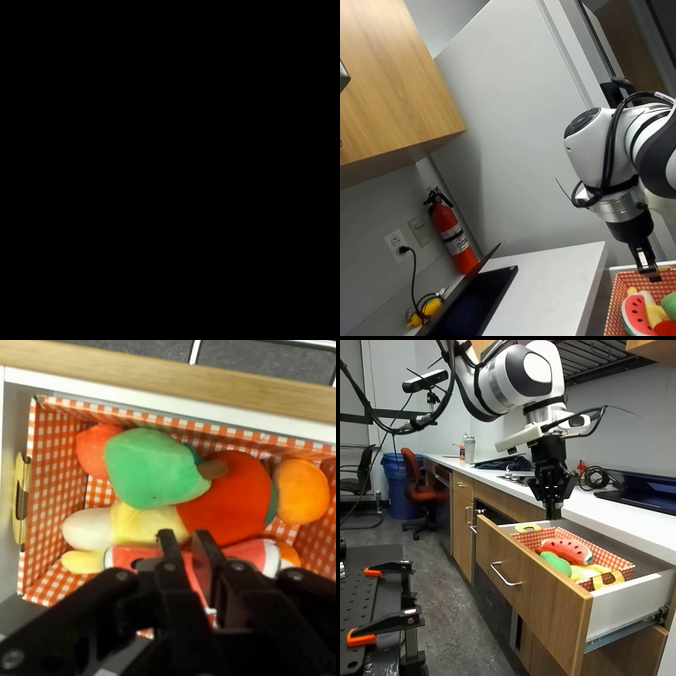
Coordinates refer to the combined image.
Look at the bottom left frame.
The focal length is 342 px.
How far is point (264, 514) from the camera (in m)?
0.267
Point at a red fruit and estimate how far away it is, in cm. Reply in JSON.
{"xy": [229, 504], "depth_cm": 26.6}
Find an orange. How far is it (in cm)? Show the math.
Position in the image: (301, 491)
Opposite edges: (278, 492), (329, 491)
Apparent size = sqrt((329 - 278)^2 + (492 - 491)^2) = 51 px
Actual size ≈ 4.0 cm
Depth = focal length * actual size / apparent size = 342 * 4.0 / 51 = 26.8 cm
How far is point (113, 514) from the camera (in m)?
0.311
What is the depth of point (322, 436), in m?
0.215
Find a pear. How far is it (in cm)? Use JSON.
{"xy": [152, 468], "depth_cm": 24.5}
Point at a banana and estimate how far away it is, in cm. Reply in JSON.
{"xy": [145, 524], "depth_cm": 29.6}
